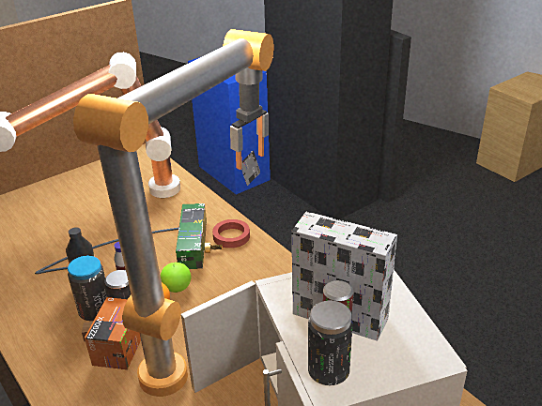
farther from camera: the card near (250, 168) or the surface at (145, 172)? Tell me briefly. The surface at (145, 172), by depth.
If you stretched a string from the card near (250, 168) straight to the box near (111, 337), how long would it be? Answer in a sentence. I get 0.54 m.
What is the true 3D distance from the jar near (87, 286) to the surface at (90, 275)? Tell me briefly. About 0.03 m, straight-line.
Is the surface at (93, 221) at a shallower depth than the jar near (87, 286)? No.
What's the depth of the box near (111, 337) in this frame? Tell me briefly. Roughly 1.44 m.
